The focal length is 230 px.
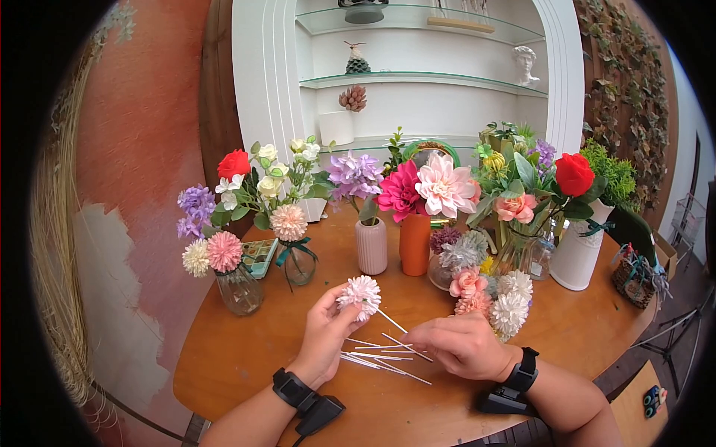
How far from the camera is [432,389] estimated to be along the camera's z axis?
264mm

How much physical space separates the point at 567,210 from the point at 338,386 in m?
0.422

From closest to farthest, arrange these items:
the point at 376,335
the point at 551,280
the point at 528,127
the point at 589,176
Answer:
the point at 589,176 < the point at 376,335 < the point at 551,280 < the point at 528,127

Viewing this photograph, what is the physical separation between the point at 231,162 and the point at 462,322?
1.321 ft

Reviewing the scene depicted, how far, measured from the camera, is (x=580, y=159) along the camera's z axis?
190 mm

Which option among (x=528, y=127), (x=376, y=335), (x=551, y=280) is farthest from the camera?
(x=528, y=127)

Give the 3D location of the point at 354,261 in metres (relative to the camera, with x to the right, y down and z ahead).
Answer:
(-0.047, 0.065, 0.528)

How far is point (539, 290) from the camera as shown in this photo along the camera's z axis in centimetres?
39.0

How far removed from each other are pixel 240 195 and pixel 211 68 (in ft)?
2.503

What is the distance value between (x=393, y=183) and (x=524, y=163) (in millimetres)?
220

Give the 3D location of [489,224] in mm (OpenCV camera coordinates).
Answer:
(330, -24, 597)

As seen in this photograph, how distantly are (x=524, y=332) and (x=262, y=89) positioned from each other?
78.7 centimetres

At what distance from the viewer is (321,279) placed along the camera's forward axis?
0.478m

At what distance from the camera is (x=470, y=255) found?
35.7 cm

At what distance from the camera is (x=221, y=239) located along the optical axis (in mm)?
302

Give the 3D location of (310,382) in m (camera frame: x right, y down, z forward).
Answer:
(-0.080, 0.185, 0.232)

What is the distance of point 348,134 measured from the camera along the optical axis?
0.643 metres

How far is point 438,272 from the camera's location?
0.444 metres

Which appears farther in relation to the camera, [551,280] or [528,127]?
[528,127]

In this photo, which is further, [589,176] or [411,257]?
[411,257]

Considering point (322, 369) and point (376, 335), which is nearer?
point (322, 369)

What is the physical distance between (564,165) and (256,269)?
1.994 ft

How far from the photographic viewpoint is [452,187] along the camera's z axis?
32.0 cm
